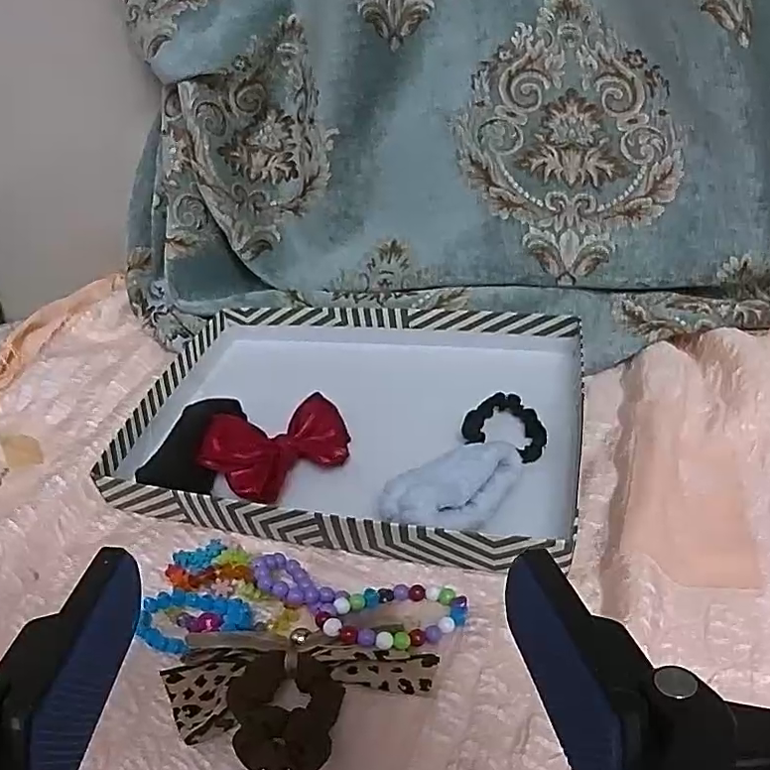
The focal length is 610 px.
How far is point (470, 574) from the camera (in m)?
0.339
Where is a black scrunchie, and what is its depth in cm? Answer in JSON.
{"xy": [278, 741], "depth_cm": 24.4}
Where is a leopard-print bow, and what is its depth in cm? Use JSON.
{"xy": [195, 688], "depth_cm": 30.1}
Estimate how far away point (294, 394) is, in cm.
51.1
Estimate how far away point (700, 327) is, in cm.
43.6
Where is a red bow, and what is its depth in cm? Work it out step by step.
Location: (256, 459)
Opposite edges: (203, 467), (349, 435)
Span in pixels = sqrt((349 - 203)**2 + (467 - 435)**2) = 149 px
Real span ~ 10.7 cm
Depth = focal length * real span / span in pixels = 610 * 10.7 / 149 = 43.8 cm
